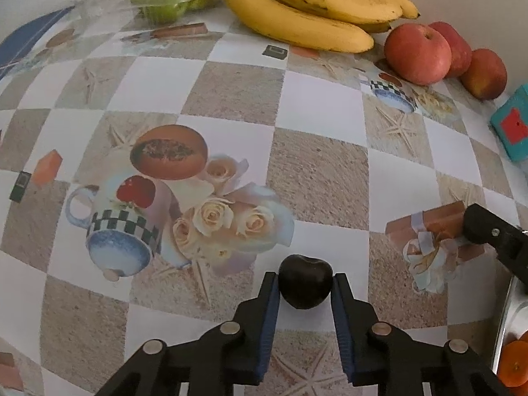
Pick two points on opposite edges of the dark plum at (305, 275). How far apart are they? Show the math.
True size ≈ 2.6 cm
Edges: (298, 309), (310, 257)
Size in pixels = √((310 - 298)² + (309 - 257)²) = 53 px
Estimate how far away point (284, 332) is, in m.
0.124
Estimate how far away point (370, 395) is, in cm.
11.9
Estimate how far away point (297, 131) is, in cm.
16.8
